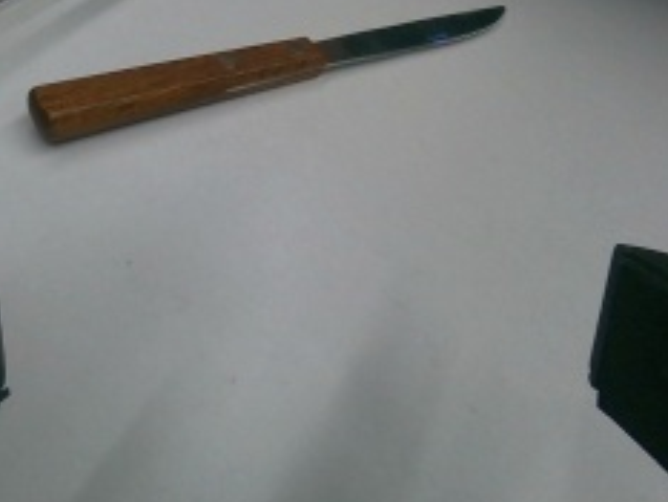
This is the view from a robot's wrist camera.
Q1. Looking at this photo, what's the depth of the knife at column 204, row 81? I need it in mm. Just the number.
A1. 188

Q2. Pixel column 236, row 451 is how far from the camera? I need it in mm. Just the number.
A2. 133

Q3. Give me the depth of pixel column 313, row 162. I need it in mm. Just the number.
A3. 193

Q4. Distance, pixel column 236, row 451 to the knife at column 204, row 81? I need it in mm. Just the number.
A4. 112

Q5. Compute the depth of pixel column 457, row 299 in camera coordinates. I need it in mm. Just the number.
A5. 177

